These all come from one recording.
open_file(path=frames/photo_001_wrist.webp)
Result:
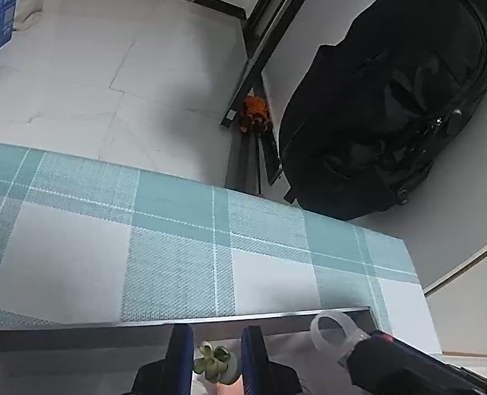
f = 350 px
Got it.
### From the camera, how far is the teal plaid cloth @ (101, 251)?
7.6 inches

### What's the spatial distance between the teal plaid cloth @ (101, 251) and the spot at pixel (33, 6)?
56.6 inches

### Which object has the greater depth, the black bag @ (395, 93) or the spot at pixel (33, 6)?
the spot at pixel (33, 6)

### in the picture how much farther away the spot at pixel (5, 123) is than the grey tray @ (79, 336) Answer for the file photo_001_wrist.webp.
25.2 inches

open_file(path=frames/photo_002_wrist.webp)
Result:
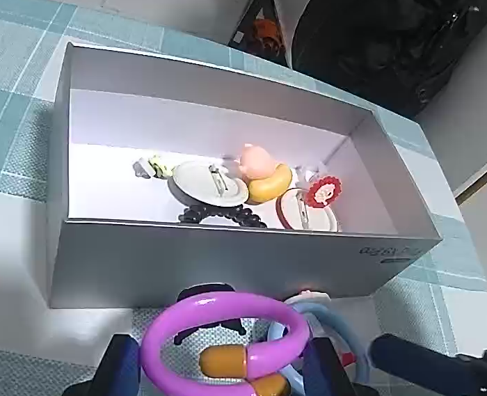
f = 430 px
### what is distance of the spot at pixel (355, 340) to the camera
8.1 inches

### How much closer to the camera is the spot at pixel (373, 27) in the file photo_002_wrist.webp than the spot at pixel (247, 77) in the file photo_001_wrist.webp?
19.6 inches

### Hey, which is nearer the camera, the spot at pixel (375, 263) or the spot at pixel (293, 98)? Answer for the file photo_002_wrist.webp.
the spot at pixel (375, 263)

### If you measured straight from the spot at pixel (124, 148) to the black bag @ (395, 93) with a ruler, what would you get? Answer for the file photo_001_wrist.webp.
26.9 inches

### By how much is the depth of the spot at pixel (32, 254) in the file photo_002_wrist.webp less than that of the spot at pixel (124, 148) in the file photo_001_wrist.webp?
27.5 inches

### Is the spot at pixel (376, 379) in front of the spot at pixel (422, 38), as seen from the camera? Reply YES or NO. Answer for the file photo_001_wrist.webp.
YES

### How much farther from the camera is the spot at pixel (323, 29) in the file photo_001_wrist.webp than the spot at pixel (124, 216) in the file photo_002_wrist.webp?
30.5 inches

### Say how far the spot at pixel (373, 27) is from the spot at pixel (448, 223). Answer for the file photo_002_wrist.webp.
12.0 inches

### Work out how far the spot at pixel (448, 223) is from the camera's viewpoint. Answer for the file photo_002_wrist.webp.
13.3 inches

